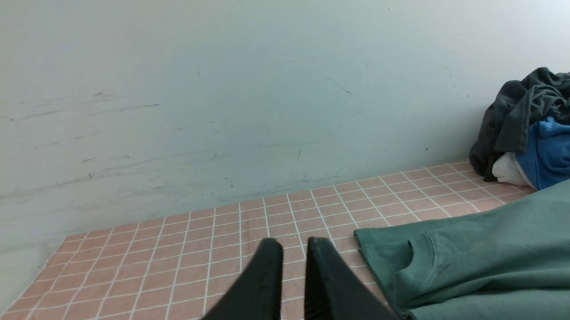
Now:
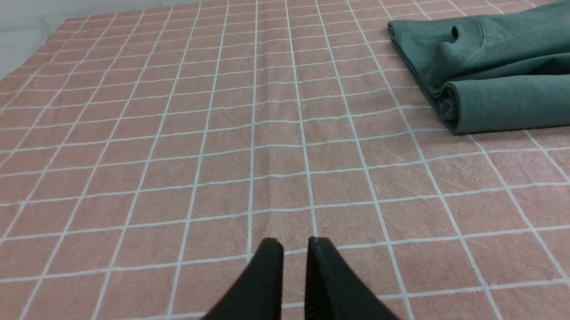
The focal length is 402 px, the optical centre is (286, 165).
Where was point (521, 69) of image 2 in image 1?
[469, 290]
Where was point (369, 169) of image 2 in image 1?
out of view
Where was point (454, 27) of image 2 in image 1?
[409, 242]
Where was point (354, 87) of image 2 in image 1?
hidden
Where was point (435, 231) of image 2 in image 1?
out of view
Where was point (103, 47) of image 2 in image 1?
[101, 269]
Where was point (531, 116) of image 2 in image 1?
out of view
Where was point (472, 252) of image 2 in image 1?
out of view
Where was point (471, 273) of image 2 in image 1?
out of view
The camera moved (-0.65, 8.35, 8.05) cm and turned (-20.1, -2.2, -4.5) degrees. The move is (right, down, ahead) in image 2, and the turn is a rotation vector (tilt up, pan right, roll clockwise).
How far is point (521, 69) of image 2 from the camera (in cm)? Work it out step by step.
Match in image 1: (469, 290)
Lens distortion: small
Corrected for the turn = (469, 290) rotated by (20.1, 2.2, 4.5) degrees = (474, 160)
Shift in y = 160 − 69 = 91 px
Pixels from centre = 160 − 165 = -5 px
Depth = (focal length × move down − pixels from centre × move ahead) ÷ shift = (402 × 8.35 − (-5) × 8.05) ÷ 91 = (3356.7 − (-40.25)) ÷ 91 = 3396.95 ÷ 91 = 37.3 cm
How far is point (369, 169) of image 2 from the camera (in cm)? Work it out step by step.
Match in image 1: out of view, so can't triangulate
Estimated depth ≈ 33.5 cm
